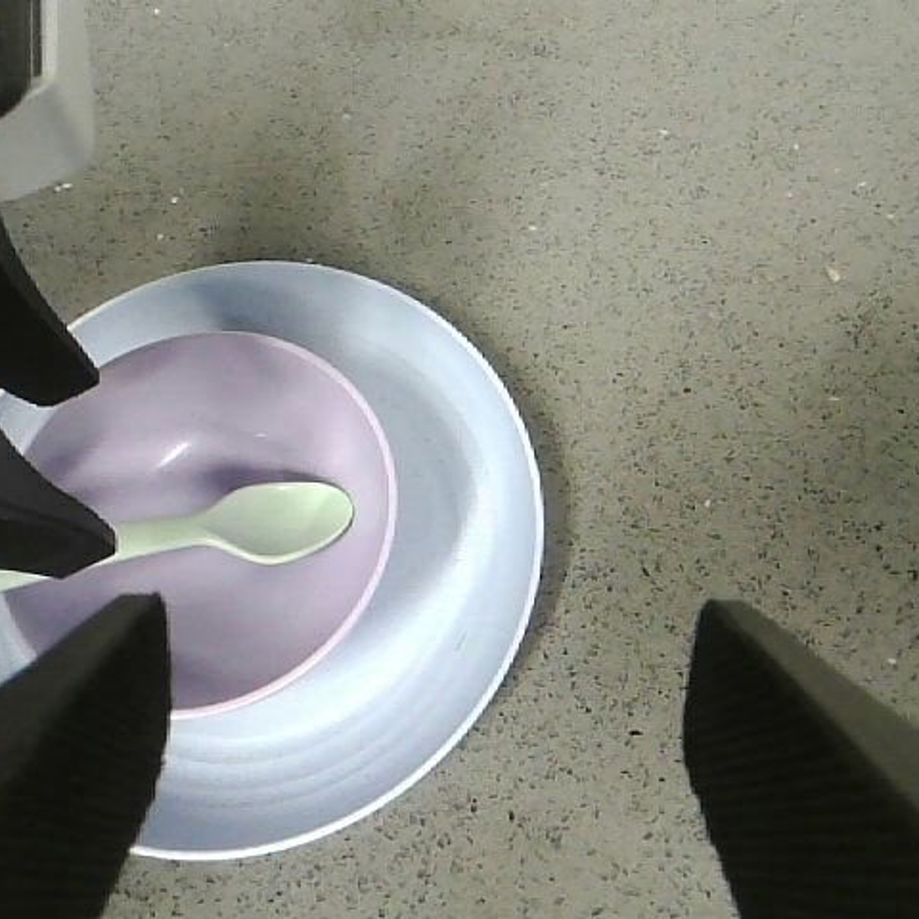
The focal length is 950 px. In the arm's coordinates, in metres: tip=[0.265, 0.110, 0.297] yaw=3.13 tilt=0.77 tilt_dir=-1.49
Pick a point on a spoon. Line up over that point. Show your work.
Spoon: at (268, 525)
Going straight down, the gripper lands at: (481, 765)
Error right in the image ~ -0.076 m
Error up in the image ~ 0.080 m
Image right, in the arm's axes = (cos(yaw), sin(yaw)) = (cos(3.13), sin(3.13)) = (-1.000, 0.012)
Image up, in the arm's axes = (-sin(yaw), cos(yaw)) = (-0.012, -1.000)
Move = error right * image right + error up * image up = -0.076 * (-1.000, 0.012) + 0.080 * (-0.012, -1.000) = (0.075, -0.081) m
Target = tip + move = (0.265, 0.110) + (0.075, -0.081) = (0.340, 0.029) m
Length of the move = sqrt(0.075**2 + (-0.081)**2) = 0.110 m
Lined up before the move (within 0.02 m)? 0.110 >= 0.02, so no
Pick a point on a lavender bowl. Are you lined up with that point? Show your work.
Lavender bowl: at (192, 420)
Going straight down, the gripper lands at: (481, 765)
Error right in the image ~ -0.109 m
Error up in the image ~ 0.123 m
Image right, in the arm's axes = (cos(yaw), sin(yaw)) = (cos(3.13), sin(3.13)) = (-1.000, 0.012)
Image up, in the arm's axes = (-sin(yaw), cos(yaw)) = (-0.012, -1.000)
Move = error right * image right + error up * image up = -0.109 * (-1.000, 0.012) + 0.123 * (-0.012, -1.000) = (0.108, -0.124) m
Target = tip + move = (0.265, 0.110) + (0.108, -0.124) = (0.373, -0.014) m
Length of the move = sqrt(0.108**2 + (-0.124)**2) = 0.164 m
Lined up (within 0.02 m)? 0.164 >= 0.02, so no
